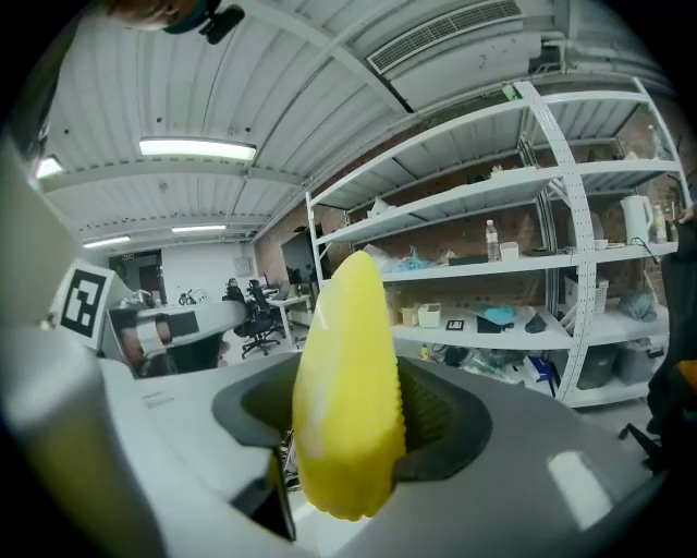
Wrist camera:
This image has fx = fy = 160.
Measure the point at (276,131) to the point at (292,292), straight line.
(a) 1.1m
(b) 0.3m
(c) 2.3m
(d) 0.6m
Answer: c
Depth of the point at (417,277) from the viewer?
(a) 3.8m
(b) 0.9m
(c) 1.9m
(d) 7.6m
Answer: b
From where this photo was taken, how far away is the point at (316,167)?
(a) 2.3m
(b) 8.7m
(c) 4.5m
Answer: a
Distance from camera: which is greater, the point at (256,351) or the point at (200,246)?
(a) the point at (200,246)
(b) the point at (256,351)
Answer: a
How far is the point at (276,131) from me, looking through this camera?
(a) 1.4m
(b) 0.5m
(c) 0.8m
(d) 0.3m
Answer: a
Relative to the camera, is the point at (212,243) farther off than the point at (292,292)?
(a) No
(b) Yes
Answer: b
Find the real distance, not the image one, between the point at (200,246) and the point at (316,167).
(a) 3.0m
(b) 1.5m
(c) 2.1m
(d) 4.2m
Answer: d
